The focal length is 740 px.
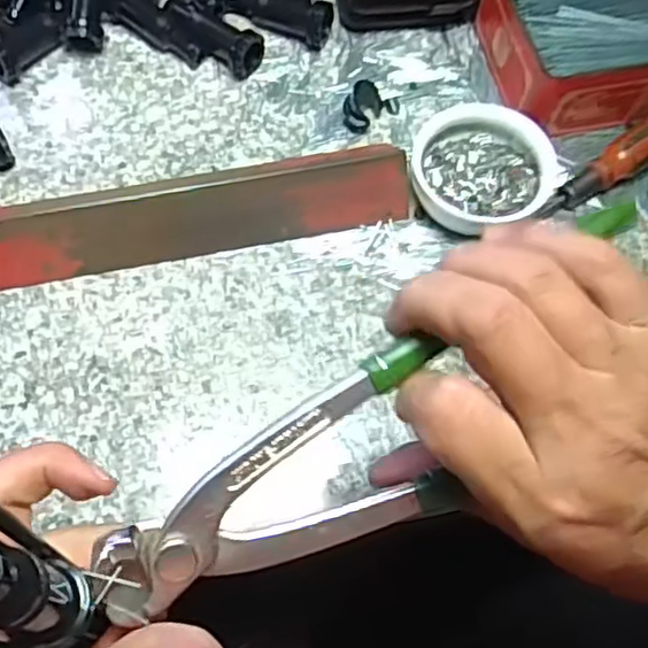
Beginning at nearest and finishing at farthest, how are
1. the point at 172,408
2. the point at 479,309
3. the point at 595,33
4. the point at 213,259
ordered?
the point at 479,309, the point at 172,408, the point at 213,259, the point at 595,33

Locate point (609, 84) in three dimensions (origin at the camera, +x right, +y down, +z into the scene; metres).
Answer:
(0.151, -0.127, 0.415)

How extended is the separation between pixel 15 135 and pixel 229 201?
0.437ft

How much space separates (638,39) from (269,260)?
0.239m

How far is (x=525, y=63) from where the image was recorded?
410mm

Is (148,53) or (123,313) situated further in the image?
(148,53)

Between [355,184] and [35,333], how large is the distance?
18.3 cm

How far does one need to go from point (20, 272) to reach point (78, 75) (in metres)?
0.137

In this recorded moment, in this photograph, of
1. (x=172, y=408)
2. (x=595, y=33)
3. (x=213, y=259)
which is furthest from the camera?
(x=595, y=33)

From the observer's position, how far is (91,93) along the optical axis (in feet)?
1.412

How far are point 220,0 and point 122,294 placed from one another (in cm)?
20.1

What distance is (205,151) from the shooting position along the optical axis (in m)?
0.418

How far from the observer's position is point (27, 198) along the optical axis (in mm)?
396

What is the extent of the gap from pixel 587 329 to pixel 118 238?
0.255 m

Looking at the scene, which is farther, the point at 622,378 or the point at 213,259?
the point at 213,259

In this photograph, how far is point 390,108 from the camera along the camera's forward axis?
44.0 centimetres

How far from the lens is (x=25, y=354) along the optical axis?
1.171 ft

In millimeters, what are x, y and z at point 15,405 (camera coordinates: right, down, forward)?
(-150, 39, 346)

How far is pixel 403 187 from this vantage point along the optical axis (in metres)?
0.403

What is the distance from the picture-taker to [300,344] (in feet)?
1.221

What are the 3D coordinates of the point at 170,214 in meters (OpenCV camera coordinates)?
(-0.082, -0.058, 0.387)

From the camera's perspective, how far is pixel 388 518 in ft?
0.766

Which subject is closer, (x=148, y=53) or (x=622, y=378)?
(x=622, y=378)
